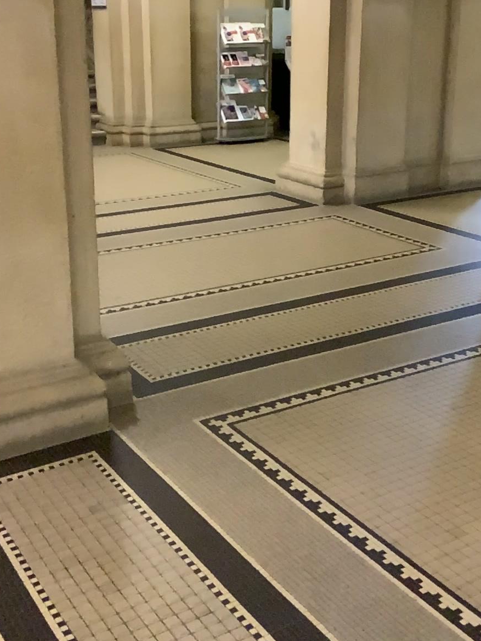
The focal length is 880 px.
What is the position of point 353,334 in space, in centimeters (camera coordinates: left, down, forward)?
(-57, 7, 445)

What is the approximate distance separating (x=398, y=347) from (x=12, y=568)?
228 centimetres

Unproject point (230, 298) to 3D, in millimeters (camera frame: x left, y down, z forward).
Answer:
(58, -129, 4924)

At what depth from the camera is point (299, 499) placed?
300 centimetres

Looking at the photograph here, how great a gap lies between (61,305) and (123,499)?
0.82 metres

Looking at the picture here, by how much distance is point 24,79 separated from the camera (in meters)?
3.05

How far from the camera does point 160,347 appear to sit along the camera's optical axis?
14.1 feet

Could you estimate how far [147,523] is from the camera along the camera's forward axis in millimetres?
2862

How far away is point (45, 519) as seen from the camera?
287 cm

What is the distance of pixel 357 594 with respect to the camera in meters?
2.54

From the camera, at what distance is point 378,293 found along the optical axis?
500 centimetres

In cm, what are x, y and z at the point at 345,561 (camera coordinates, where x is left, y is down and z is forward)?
(-31, 71, 269)

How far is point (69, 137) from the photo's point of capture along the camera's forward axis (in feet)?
10.9

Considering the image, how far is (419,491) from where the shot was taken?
3.05 m
